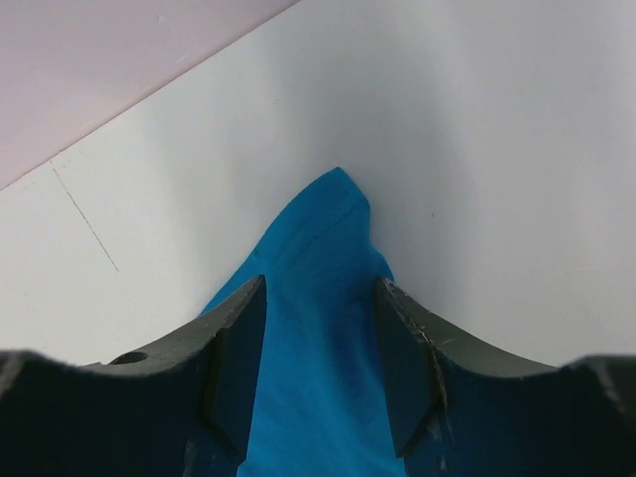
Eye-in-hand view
The z-distance from the camera to point (296, 94) is 0.165 metres.
The z-distance from the camera to point (615, 257) is 0.141 metres.
The z-distance from the camera to point (264, 82) is 0.169 metres.
